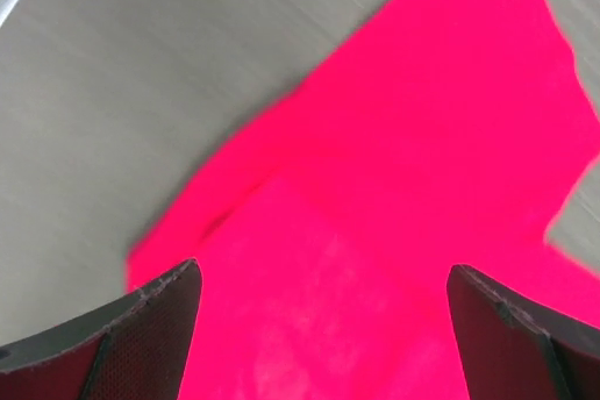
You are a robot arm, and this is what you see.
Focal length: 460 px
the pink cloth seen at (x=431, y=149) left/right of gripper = right
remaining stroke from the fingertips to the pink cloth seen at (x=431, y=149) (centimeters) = 15
